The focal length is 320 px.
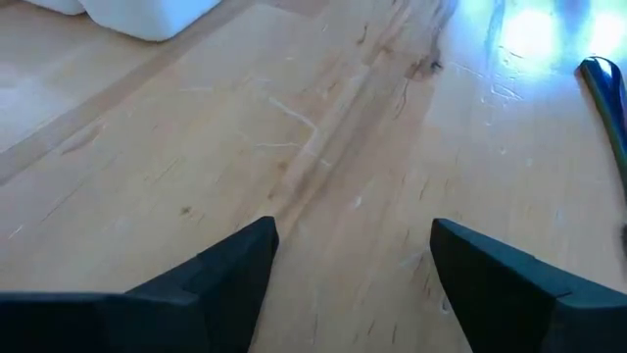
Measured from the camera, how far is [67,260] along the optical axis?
0.10 m

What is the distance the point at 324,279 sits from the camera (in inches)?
4.16

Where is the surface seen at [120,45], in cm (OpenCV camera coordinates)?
(-10.7, -7.4, 17.3)

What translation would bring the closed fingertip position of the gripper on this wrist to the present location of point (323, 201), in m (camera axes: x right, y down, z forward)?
(-0.007, -0.010, 0.014)

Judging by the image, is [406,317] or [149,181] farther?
[149,181]

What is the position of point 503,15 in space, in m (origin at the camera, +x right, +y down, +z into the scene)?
(0.136, -0.119, 0.228)

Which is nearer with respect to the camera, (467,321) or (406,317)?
(467,321)

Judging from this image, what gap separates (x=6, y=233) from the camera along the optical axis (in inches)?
4.16

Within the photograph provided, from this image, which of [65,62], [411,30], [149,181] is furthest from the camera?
[411,30]

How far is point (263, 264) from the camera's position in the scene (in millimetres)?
95

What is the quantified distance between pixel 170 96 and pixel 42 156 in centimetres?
5.7

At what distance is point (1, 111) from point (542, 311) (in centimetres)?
20.3

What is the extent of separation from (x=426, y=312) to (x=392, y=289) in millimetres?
13

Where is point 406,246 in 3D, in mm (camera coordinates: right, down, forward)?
(33, 24, 115)

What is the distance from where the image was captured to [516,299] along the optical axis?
6.4 cm

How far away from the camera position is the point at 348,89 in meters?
0.17

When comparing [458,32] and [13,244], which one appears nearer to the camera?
[13,244]

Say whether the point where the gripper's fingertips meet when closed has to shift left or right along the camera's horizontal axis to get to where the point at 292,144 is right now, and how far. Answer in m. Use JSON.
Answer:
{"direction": "left", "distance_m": 0.021}

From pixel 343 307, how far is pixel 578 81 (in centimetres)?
19.5

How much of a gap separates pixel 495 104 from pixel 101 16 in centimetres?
21.7

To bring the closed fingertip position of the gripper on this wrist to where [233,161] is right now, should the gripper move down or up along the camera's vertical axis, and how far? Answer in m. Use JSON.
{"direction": "up", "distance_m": 0.027}

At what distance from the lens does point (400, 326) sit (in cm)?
9.9

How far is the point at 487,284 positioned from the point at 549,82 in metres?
0.17

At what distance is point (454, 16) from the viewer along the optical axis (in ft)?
0.73

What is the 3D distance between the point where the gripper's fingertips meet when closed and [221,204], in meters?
0.05

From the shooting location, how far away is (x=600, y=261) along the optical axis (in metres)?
0.12

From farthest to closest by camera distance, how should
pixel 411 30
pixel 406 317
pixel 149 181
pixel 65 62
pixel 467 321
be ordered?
pixel 411 30 > pixel 65 62 > pixel 149 181 > pixel 406 317 > pixel 467 321
